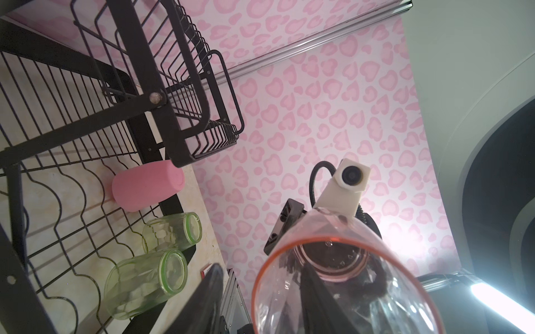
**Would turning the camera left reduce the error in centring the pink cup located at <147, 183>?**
yes

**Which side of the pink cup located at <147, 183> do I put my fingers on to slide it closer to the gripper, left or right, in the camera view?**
left

